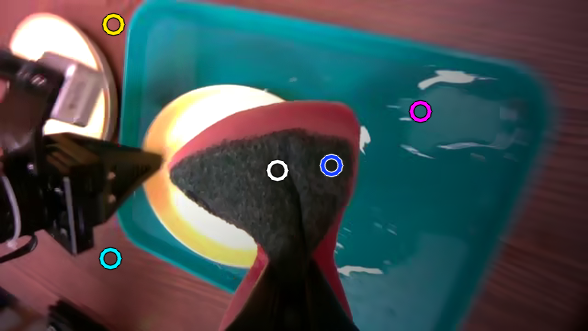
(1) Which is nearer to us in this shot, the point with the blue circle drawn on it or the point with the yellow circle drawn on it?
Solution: point with the blue circle drawn on it
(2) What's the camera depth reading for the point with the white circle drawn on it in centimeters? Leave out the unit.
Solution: 7.8
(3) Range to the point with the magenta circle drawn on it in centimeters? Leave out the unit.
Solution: 25.5
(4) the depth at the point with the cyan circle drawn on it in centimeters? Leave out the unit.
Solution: 43.5
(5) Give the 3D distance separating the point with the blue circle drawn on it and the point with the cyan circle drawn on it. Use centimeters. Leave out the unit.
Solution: 47.1
